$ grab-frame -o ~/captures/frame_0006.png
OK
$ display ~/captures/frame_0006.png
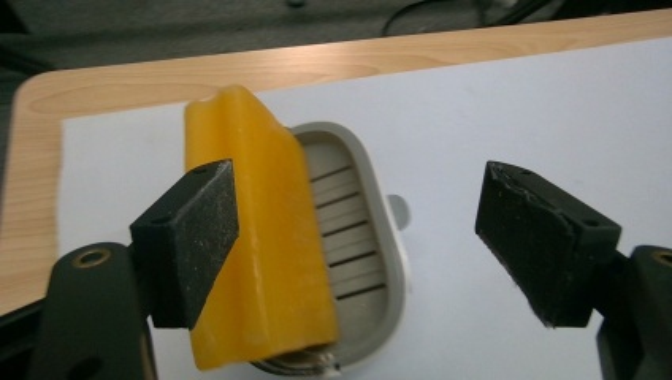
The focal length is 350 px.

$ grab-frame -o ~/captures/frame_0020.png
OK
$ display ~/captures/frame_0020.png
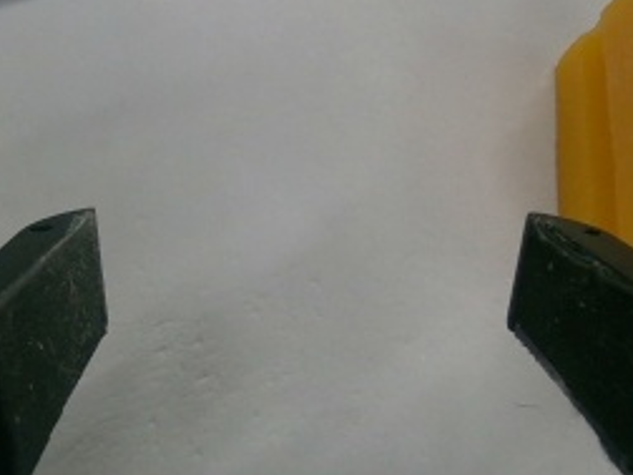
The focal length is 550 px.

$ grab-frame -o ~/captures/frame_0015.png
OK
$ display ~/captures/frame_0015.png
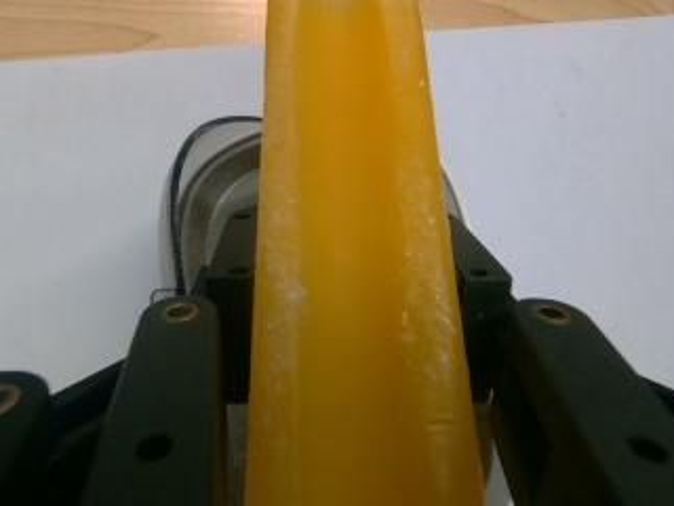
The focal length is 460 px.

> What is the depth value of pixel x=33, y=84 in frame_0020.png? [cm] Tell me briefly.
The camera is 16.4 cm from pixel x=33, y=84 in frame_0020.png.
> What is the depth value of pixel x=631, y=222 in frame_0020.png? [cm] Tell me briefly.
15.7 cm from the camera.
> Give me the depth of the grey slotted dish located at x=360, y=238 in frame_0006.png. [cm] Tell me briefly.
It's 18.3 cm away.
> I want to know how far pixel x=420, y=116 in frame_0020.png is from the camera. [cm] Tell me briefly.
Estimated at 19.6 cm.
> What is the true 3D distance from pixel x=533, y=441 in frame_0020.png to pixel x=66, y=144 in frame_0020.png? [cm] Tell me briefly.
Looks like 15.6 cm.
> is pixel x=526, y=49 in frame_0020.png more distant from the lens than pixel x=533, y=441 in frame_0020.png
yes
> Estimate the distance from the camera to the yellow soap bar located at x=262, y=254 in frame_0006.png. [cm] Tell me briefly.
The depth is 13.3 cm.
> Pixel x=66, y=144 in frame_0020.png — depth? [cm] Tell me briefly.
Depth: 15.7 cm.
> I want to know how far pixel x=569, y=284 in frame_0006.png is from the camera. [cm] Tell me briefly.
7.2 cm.
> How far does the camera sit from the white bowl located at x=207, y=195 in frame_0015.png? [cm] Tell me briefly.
Depth: 14.2 cm.
